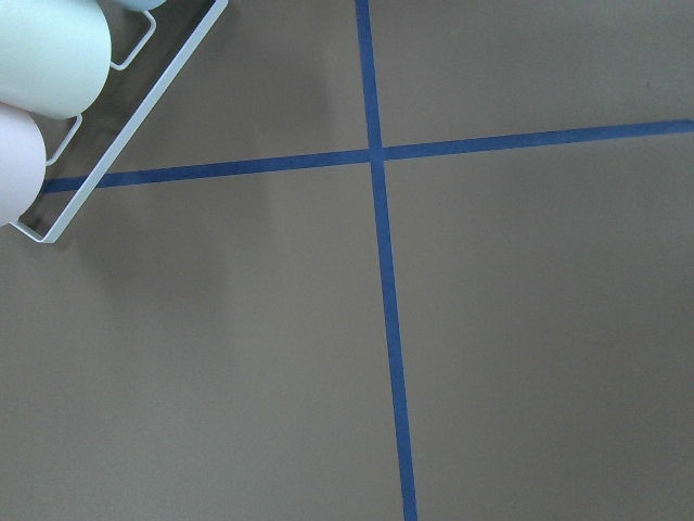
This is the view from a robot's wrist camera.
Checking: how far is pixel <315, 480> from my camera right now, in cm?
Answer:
36.9 centimetres or so.
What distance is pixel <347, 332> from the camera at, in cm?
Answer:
Roughly 37.1 centimetres.
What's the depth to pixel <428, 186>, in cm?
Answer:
Roughly 37.2 centimetres.
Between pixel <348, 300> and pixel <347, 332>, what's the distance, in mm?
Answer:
Around 24 millimetres, point to point.
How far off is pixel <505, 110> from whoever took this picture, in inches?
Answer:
I'd say 14.7 inches.
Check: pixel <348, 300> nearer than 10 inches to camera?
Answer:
Nope.
